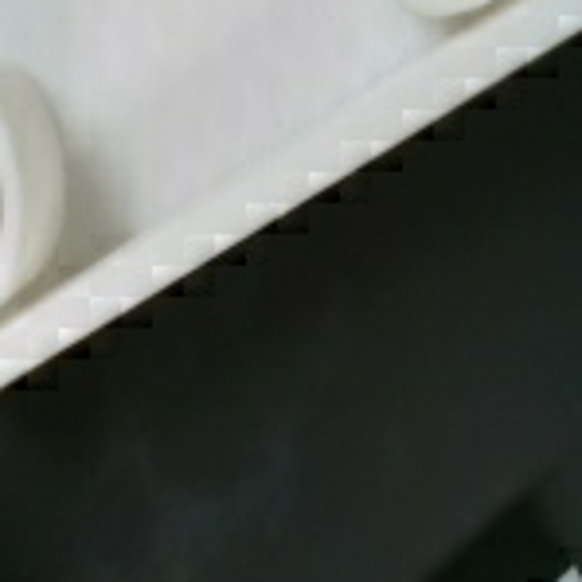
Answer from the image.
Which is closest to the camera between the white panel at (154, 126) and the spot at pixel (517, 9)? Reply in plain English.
The nearer one is the spot at pixel (517, 9).
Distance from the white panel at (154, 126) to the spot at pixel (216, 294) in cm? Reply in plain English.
About 2.9 centimeters, straight-line.
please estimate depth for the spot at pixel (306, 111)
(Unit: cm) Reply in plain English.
The camera is 15.5 centimeters from the spot at pixel (306, 111).
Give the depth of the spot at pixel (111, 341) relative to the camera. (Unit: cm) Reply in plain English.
It's about 16.3 centimeters away.
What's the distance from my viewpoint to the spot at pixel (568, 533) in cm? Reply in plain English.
The spot at pixel (568, 533) sits about 16.9 centimeters away.
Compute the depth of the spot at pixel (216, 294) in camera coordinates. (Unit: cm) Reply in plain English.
Roughly 16.1 centimeters.
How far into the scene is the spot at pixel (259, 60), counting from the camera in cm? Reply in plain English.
15.3 centimeters from the camera.
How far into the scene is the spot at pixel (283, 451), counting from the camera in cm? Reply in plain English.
It's 16.6 centimeters away.
